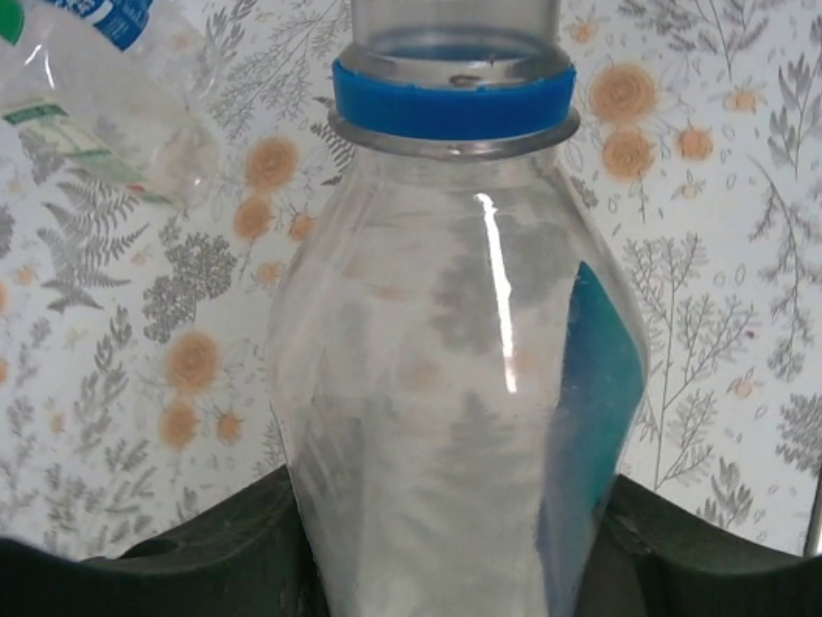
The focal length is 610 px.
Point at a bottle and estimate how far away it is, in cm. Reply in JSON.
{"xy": [47, 72], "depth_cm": 31.1}
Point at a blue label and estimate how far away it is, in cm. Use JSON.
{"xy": [114, 7], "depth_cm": 35.8}
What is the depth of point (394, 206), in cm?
7.3
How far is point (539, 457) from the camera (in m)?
0.080
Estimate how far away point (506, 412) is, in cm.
7.6
